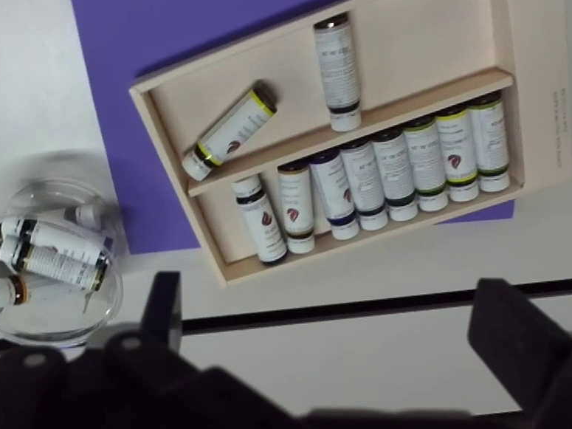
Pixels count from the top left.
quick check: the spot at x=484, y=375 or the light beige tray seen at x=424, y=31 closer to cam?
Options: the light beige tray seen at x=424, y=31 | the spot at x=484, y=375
the light beige tray seen at x=424, y=31
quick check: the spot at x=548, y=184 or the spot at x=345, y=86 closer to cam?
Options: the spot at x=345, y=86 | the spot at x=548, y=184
the spot at x=345, y=86
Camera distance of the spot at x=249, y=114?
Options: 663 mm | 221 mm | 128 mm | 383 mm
383 mm
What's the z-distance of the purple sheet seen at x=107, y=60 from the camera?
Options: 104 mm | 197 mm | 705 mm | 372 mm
372 mm
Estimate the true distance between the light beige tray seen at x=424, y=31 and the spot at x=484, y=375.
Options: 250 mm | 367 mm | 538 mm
367 mm
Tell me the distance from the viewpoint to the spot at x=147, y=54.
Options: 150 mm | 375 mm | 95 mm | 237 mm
375 mm
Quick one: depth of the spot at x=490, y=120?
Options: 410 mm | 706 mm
410 mm
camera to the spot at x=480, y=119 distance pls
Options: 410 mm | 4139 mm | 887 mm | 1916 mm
410 mm
